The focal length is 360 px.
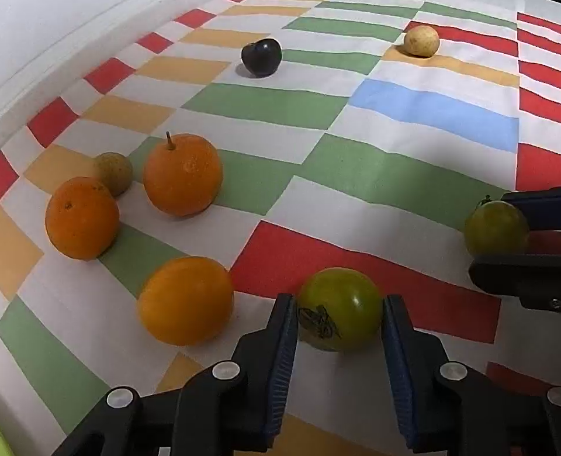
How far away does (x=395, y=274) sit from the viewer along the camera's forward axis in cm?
13.8

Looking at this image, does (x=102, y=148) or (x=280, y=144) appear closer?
(x=280, y=144)

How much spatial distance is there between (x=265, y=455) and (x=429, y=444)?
2.51 inches

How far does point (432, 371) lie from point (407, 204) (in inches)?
3.81

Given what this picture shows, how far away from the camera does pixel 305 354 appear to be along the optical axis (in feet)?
0.41

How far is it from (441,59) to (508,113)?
0.08 meters

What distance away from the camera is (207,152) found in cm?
16.6

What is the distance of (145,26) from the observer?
1.107 ft

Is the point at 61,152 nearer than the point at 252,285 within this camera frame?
No

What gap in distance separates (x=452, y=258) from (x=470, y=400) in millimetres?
86

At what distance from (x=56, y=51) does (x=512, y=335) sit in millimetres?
407

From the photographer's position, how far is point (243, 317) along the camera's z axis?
13.9cm

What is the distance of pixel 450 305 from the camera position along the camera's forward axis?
0.12 meters

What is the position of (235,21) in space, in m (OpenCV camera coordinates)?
(-0.058, -0.228, 0.353)

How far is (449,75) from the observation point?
225mm

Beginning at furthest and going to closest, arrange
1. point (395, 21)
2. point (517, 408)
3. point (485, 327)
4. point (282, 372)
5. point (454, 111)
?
point (395, 21) → point (454, 111) → point (485, 327) → point (282, 372) → point (517, 408)

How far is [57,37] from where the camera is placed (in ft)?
0.87

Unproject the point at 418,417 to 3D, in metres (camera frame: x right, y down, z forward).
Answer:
(0.028, 0.041, 0.065)

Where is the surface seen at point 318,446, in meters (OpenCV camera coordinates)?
(0.010, 0.073, 0.104)

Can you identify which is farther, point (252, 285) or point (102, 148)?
point (102, 148)

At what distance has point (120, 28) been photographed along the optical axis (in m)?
0.31

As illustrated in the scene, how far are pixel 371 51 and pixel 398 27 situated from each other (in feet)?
0.21

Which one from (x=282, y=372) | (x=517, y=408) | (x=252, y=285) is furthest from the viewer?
(x=252, y=285)
